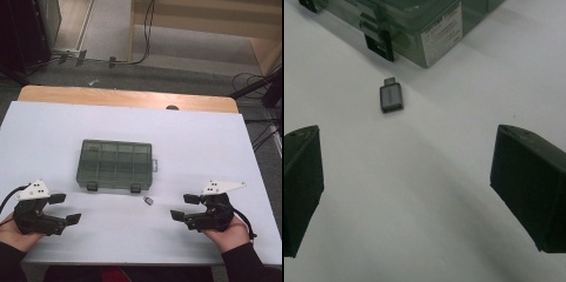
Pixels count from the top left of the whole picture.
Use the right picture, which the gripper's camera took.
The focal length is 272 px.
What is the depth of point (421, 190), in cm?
14.9
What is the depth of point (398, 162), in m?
0.162
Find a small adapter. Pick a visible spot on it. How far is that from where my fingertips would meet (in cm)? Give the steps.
Where the fingertips would meet: pixel (409, 170), depth: about 11.2 cm
Small adapter: pixel (390, 97), depth: about 17.8 cm
Ahead = object depth - fingertip depth = 17.8 - 11.2 = 6.6 cm
Right of the fingertips: about -0.7 cm
Down from the fingertips: about -4.3 cm
Straight-line distance = sqrt(ahead^2 + right^2 + down^2) = sqrt(6.6^2 + (-0.7)^2 + (-4.3)^2) = 7.9 cm
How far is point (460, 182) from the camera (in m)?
0.145
